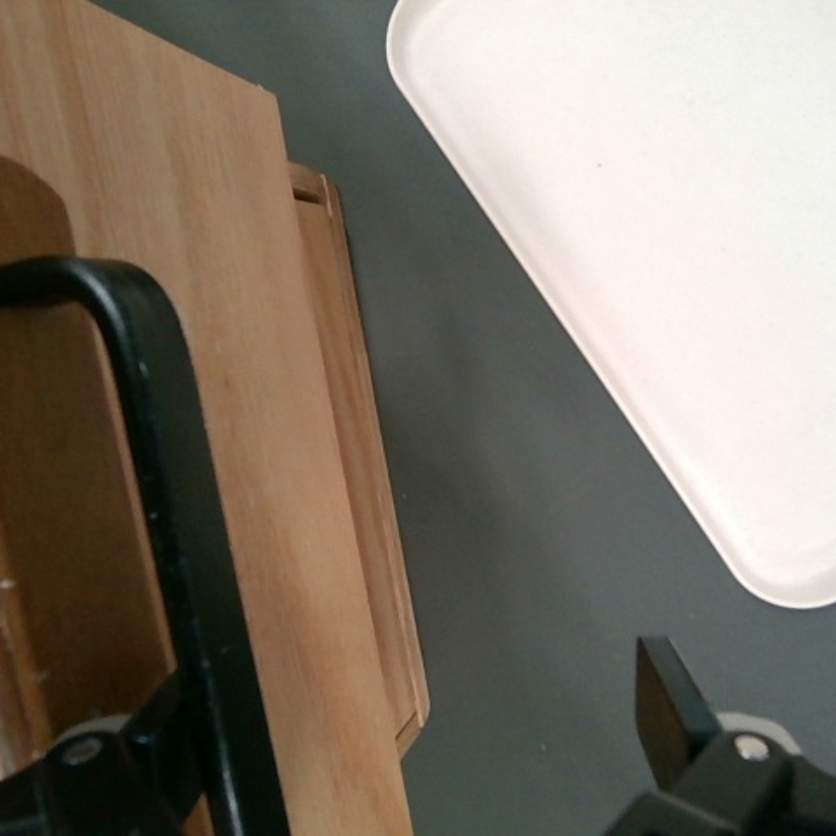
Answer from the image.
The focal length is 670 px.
Query: How far ahead of the fingertips is the cream tray @ 744,229, measured along the gripper's pointing direction, in centimeters?
Result: Roughly 18.7 cm
Query: What horizontal-and-vertical displacement aligns the gripper with the cream tray @ 744,229, in centimeters?
Result: 14.0 cm right, 12.2 cm up
